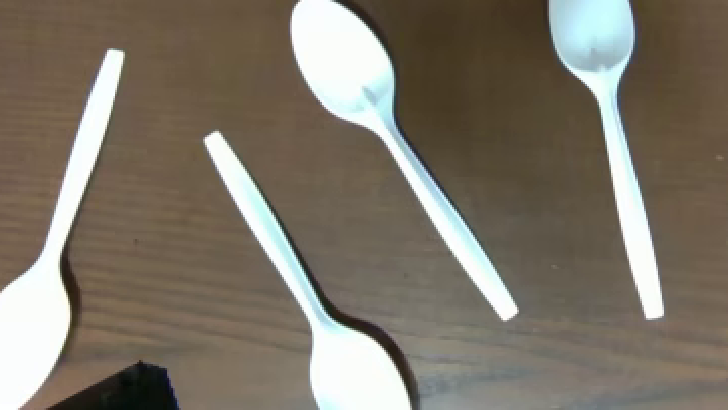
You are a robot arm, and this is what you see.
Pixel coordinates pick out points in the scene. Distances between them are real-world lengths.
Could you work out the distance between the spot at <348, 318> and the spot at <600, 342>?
11.3 cm.
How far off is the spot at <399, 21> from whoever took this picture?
30.5 cm.
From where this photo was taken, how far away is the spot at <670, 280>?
27.6 cm.
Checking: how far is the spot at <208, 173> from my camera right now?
31.9 cm.
